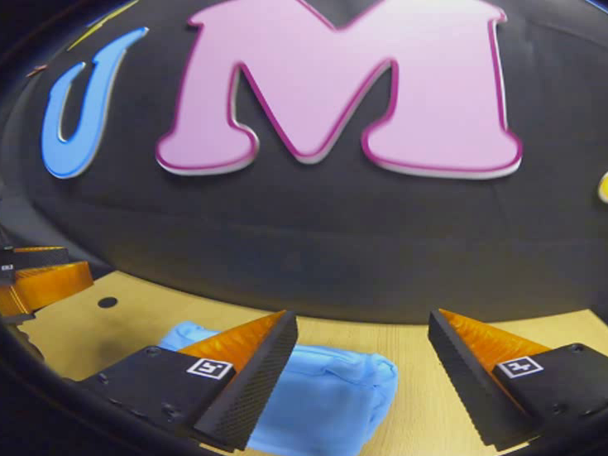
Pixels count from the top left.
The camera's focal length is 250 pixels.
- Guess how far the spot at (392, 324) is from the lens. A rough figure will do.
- 352 millimetres
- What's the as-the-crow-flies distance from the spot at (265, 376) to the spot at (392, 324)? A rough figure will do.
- 321 millimetres
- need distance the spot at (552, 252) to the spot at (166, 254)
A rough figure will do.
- 596 millimetres
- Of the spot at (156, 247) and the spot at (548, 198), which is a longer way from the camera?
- the spot at (156, 247)
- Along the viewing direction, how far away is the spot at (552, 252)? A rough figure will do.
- 197 millimetres
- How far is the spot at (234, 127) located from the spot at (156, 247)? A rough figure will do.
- 298 millimetres
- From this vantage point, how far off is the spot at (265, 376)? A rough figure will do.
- 89 millimetres
